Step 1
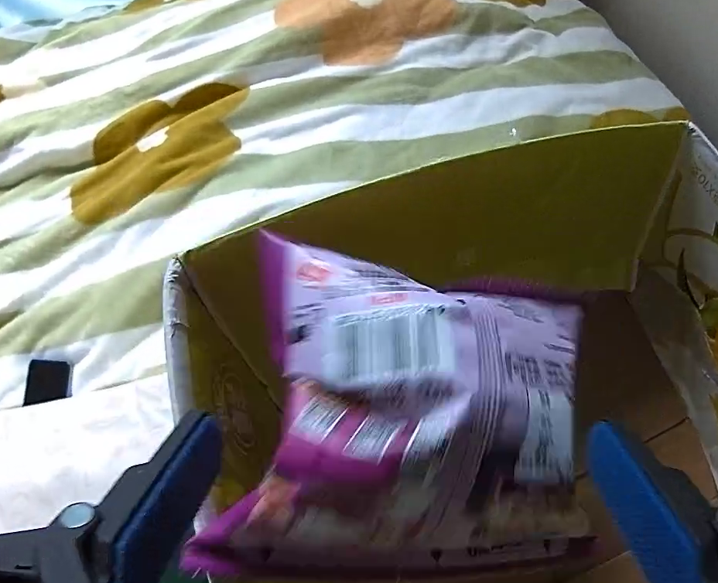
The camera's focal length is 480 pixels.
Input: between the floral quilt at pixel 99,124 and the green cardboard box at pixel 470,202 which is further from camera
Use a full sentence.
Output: In terms of distance to the camera, between the floral quilt at pixel 99,124 and the green cardboard box at pixel 470,202 the larger belongs to the floral quilt.
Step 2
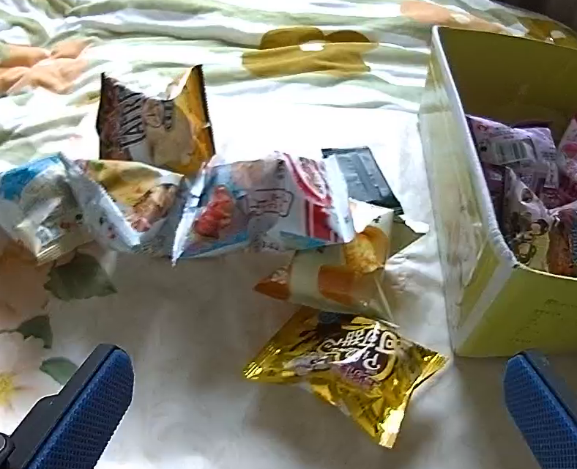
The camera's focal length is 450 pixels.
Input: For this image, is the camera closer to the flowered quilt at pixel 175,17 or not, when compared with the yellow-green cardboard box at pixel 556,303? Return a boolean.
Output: False
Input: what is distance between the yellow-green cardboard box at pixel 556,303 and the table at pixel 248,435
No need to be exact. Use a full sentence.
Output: The distance of the yellow-green cardboard box at pixel 556,303 from the table at pixel 248,435 is about 23 centimetres.
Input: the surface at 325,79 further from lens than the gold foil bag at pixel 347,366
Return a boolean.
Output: True
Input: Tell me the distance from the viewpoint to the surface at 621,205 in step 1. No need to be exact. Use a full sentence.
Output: Seen from the camera, the surface at 621,205 in step 1 lies at a depth of 21 centimetres.
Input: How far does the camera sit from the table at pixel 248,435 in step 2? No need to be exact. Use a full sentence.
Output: Along the camera's viewing axis, the table at pixel 248,435 in step 2 is 29 centimetres out.
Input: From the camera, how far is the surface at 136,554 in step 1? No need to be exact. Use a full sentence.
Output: The surface at 136,554 in step 1 has a depth from the camera of 7 centimetres.
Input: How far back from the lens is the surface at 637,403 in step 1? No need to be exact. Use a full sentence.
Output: The surface at 637,403 in step 1 appears at a camera distance of 24 centimetres.
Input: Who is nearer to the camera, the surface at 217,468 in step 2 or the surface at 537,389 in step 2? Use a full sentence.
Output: Weighing the surface at 217,468 in step 2 against the surface at 537,389 in step 2 for camera distance, the nearer is the surface at 537,389 in step 2.
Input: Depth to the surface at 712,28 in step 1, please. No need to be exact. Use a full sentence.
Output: The surface at 712,28 in step 1 has a depth from the camera of 57 centimetres.
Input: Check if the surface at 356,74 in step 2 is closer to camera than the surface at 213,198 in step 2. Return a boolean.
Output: False
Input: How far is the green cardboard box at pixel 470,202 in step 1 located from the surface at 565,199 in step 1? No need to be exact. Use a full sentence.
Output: Between the green cardboard box at pixel 470,202 in step 1 and the surface at 565,199 in step 1, the distance is 5 centimetres.
